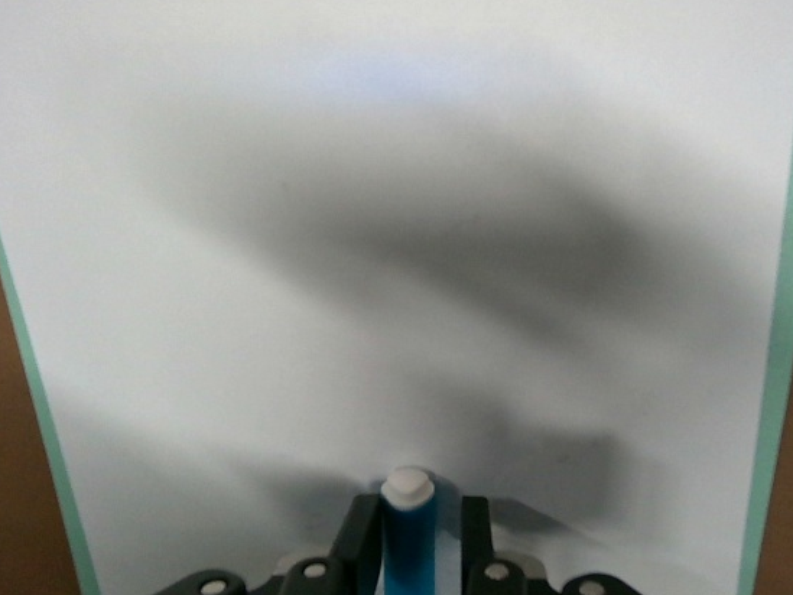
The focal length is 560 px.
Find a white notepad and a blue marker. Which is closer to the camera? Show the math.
White notepad: pixel (473, 198), depth: about 14.2 cm
Blue marker: pixel (409, 563), depth: about 16.9 cm
Depths: 14.2 < 16.9
Closer to the camera: white notepad
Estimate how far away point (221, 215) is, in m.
0.150
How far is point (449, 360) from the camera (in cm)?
15.5
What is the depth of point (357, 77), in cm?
13.6
